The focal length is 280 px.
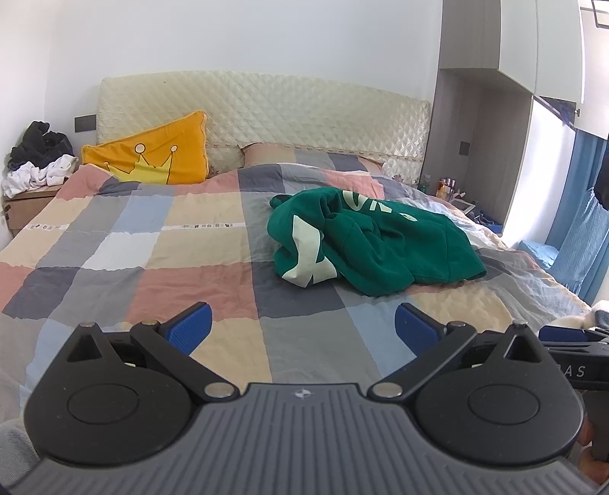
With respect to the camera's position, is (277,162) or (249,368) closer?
(249,368)

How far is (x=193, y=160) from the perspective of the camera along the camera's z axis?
1150 mm

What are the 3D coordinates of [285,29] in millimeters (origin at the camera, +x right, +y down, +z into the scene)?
(-99, -1096, 1194)

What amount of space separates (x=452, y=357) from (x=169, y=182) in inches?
47.26

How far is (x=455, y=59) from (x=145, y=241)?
174.4 cm

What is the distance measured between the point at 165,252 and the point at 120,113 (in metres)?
1.009

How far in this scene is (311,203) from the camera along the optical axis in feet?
1.895

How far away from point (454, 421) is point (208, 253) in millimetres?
668

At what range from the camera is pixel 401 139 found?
1.499 metres

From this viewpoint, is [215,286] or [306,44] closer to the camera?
[215,286]

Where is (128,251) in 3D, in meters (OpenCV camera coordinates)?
(-0.435, 0.029, 0.616)

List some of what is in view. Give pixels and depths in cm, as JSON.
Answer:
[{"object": "green sweatshirt", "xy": [375, 243], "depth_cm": 63.2}, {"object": "checked bedspread", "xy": [152, 243], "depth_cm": 66.6}]

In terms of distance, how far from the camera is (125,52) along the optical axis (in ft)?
3.446

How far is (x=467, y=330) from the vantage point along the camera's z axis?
0.281 ft

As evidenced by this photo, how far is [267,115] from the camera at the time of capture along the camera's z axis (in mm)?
1304

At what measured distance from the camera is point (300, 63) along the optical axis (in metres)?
1.291

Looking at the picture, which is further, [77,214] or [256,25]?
[256,25]

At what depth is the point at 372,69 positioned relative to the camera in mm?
1372
